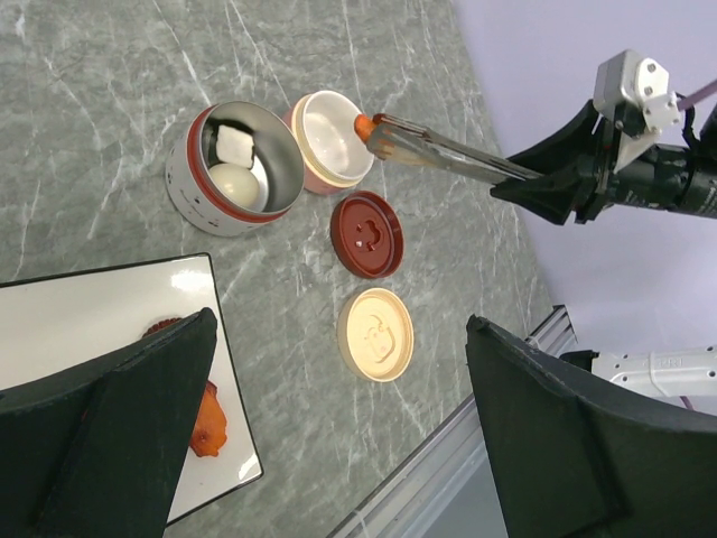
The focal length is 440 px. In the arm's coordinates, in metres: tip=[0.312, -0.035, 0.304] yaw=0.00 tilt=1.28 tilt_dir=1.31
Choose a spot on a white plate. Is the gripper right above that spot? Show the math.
White plate: pixel (61, 322)
Spot straight below the gripper: (119, 371)
Offset right in the picture ≈ -0.050 m
Offset up in the picture ≈ 0.032 m
Picture right, in the arm's axes = (cos(yaw), sin(yaw)) = (cos(0.00), sin(0.00)) = (1.000, 0.000)
Picture up, in the arm's axes = (-sin(yaw), cos(yaw)) = (0.000, 1.000)
Move = offset right × picture right + offset up × picture up = -0.050 × (1.000, 0.000) + 0.032 × (0.000, 1.000) = (-0.050, 0.032) m
Goal = tip + move = (0.312, -0.035) + (-0.050, 0.032) = (0.262, -0.003) m
Distance to move = √((-0.050)² + 0.032²) = 0.059 m
Lined up (within 0.02 m)? 0.059 ≥ 0.02, so no
